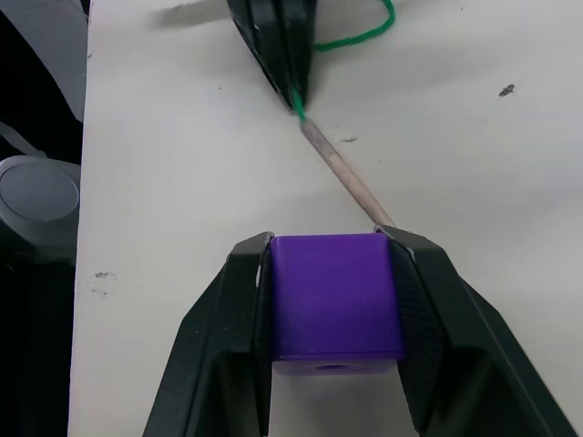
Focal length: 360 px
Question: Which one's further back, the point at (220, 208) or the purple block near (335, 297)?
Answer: The point at (220, 208) is further away.

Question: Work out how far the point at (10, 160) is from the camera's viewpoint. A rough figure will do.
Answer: It's roughly 27 centimeters from the lens.

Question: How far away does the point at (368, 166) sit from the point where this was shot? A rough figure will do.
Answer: The depth is 12 centimeters.

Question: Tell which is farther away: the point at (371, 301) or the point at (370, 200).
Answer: My answer is the point at (370, 200).

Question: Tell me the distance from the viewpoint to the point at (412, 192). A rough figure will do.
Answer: Close to 12 centimeters.

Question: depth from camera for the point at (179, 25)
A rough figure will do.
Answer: 16 centimeters, roughly.

